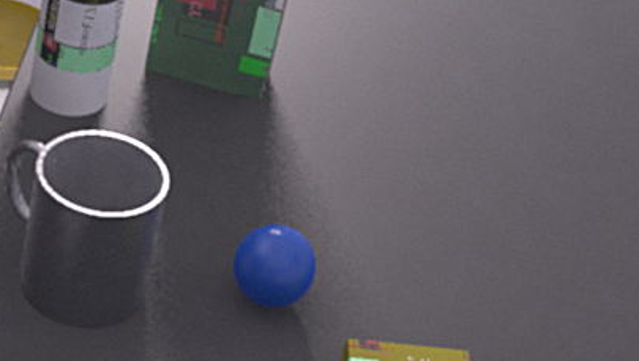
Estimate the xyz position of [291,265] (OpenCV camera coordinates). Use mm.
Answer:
(-19, 57, 1382)

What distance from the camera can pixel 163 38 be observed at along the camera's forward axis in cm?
157.9

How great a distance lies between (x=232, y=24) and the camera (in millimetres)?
1560

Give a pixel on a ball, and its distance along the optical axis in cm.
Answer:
(275, 265), 137.9 cm

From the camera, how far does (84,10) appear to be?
1476 mm

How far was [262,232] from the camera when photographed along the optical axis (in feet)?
4.571

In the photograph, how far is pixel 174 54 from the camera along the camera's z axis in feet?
5.203

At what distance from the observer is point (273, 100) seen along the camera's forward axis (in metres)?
1.604

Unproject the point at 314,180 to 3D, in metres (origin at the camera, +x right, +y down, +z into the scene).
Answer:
(-0.004, 0.000, 1.536)

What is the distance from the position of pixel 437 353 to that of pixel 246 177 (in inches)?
9.11

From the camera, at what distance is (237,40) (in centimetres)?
156.8

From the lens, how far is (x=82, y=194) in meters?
1.396

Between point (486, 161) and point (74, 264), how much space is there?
403 millimetres
